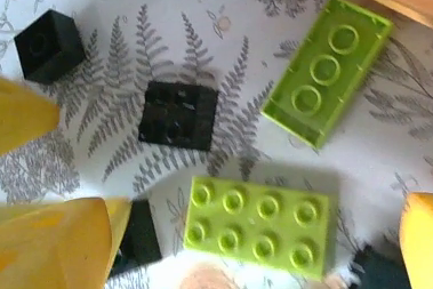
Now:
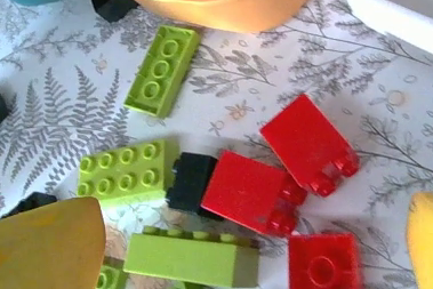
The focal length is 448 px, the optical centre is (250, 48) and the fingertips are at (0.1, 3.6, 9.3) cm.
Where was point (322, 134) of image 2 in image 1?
out of view
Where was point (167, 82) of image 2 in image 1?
[337, 97]
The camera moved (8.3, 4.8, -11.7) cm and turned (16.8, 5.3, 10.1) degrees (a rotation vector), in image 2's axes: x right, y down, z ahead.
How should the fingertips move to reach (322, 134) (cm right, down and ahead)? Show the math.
Match in image 1: out of view, so can't triangulate
Estimated depth ~ 22.3 cm
Right of the camera = (x - centre x) * depth / focal length = (322 - 250) * 22.3 / 448 = 3.6 cm
Down from the camera = (y - centre y) * depth / focal length = (134 - 48) * 22.3 / 448 = 4.3 cm
Offset = (right, down, depth) - fingertips = (3.6, 4.3, 22.3) - (0.1, 3.6, 9.3) = (3.5, 0.7, 13.0) cm
Between the fingers? no
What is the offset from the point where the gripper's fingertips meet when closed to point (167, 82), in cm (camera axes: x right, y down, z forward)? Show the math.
Match in image 1: (337, 97)
Lens distortion: small
With the camera's turn undone = (337, 97) rotated by (-16.8, -5.3, -10.1) degrees = (319, 222)
Disparity in x = 319 - 167 = 152 px
Pixels from centre = 319 - 250 = 69 px
Depth = (focal length * move right - pixels from centre * move ahead) / disparity = (448 * 8.3 - 69 * (-11.7)) / 152 = (3718.4 - (-807.3)) / 152 = 4525.7 / 152 = 29.8 cm
Right of the camera = (x - centre x) * depth / focal length = (167 - 250) * 29.8 / 448 = -5.5 cm
Down from the camera = (y - centre y) * depth / focal length = (82 - 48) * 29.8 / 448 = 2.3 cm
Offset = (right, down, depth) - fingertips = (-5.5, 2.3, 29.8) - (0.1, 3.6, 9.3) = (-5.6, -1.3, 20.5) cm
Between the fingers? no
